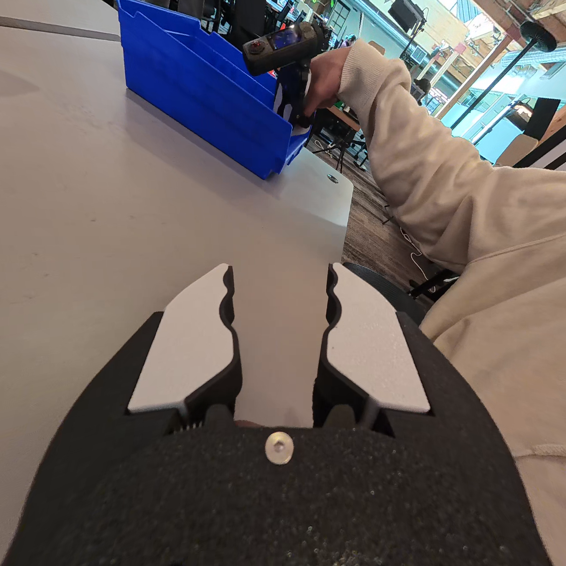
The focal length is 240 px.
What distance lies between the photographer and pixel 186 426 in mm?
64

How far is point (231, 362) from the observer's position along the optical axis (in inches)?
2.81

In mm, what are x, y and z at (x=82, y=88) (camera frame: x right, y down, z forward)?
(-279, -271, 331)

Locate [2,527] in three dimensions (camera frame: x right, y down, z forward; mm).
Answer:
(-129, 113, 110)

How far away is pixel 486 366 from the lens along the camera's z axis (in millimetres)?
257

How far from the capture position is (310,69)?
0.398 metres

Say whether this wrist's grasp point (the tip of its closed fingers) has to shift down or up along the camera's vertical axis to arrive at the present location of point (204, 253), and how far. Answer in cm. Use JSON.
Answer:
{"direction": "up", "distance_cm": 2.4}

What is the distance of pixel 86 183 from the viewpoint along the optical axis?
0.242 meters

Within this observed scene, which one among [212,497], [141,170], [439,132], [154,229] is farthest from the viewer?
[439,132]

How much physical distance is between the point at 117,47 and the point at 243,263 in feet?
1.761

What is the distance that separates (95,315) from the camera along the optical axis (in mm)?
177

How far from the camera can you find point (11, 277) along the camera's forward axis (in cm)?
16.6

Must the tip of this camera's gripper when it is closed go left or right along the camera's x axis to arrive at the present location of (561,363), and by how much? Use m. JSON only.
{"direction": "right", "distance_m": 0.250}

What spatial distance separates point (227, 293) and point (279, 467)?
0.066m

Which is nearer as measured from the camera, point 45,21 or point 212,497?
point 212,497

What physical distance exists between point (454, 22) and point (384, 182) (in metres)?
6.785

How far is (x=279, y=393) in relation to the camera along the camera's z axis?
0.211 m

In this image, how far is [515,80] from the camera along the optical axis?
165.95 inches

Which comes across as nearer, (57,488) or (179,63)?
(57,488)

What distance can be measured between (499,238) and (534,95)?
605.0 centimetres

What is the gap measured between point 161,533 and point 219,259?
245 mm

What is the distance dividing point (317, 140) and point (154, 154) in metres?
3.542

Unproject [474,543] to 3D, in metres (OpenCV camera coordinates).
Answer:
(0.031, 0.042, 0.038)

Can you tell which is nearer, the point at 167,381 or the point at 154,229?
the point at 167,381

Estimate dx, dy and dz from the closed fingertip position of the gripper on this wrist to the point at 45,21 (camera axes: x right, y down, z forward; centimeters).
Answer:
(-38.6, -41.8, 24.4)

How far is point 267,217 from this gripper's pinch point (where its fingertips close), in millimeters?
239

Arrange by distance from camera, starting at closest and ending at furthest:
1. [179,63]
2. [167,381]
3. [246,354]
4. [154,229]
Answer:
[167,381], [246,354], [154,229], [179,63]
